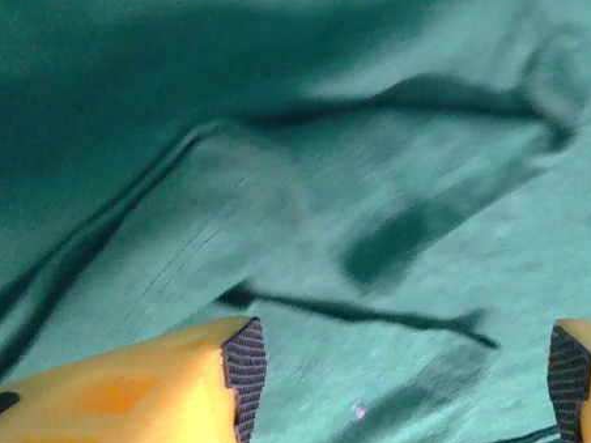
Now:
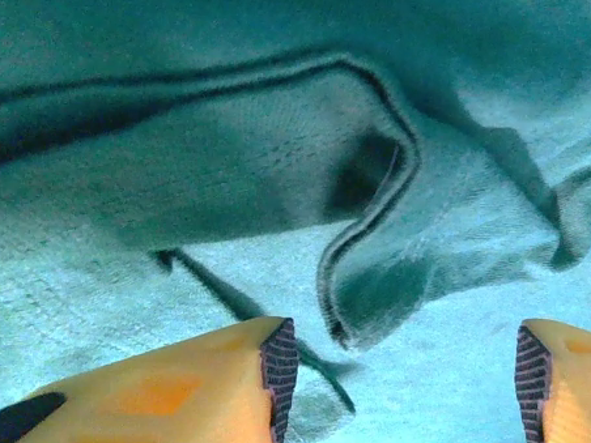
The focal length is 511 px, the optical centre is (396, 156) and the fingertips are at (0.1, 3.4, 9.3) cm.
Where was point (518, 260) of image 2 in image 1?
[519, 162]
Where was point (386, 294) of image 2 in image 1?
[387, 249]
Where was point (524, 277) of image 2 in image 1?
[537, 172]
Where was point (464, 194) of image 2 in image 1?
[385, 150]
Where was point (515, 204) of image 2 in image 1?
[461, 126]
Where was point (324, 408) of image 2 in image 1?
[470, 355]
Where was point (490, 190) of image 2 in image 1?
[420, 132]
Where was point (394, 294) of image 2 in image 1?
[394, 245]
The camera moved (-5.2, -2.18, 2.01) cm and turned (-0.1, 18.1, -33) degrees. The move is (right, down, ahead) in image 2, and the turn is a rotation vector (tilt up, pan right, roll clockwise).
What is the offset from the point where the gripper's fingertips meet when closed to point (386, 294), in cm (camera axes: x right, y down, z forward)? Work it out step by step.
Match in image 1: (387, 249)
Lens distortion: small
Without the rotation = (387, 249) rotated by (0.1, -18.1, 33) degrees = (174, 186)
Shift in x = 174 - 386 = -212 px
Pixels from centre = 174 - 396 = -222 px
Depth = (focal length × move right - pixels from centre × move ahead) / shift = (511 × (-5.2) - (-222) × 2.01) / (-212) = (-2657.2 - (-446.22)) / (-212) = -2210.98 / (-212) = 10.4 cm
Right of the camera = (x - centre x) × depth / focal length = (386 - 396) × 10.4 / 511 = -0.2 cm
Down from the camera = (y - centre y) × depth / focal length = (294 - 156) × 10.4 / 511 = 2.8 cm
From the fingertips = (right, down, depth) - fingertips = (-0.2, 2.8, 10.4) - (0.1, 3.4, 9.3) = (-0.3, -0.6, 1.1) cm
Would closing now pinch that exact spot? maybe
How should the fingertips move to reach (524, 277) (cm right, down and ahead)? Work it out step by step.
Match in image 1: (537, 172)
Lens distortion: small
Without the rotation = (537, 172) rotated by (0.1, -18.1, 33) degrees = (351, 198)
Shift in x = 351 - 524 = -173 px
Pixels from centre = 351 - 396 = -45 px
Depth = (focal length × move right - pixels from centre × move ahead) / shift = (511 × (-5.2) - (-45) × 2.01) / (-173) = (-2657.2 - (-90.45)) / (-173) = -2566.75 / (-173) = 14.8 cm
Right of the camera = (x - centre x) × depth / focal length = (524 - 396) × 14.8 / 511 = 3.7 cm
Down from the camera = (y - centre y) × depth / focal length = (277 - 156) × 14.8 / 511 = 3.5 cm
From the fingertips = (right, down, depth) - fingertips = (3.7, 3.5, 14.8) - (0.1, 3.4, 9.3) = (3.6, 0.1, 5.5) cm
Would closing now pinch that exact spot? no
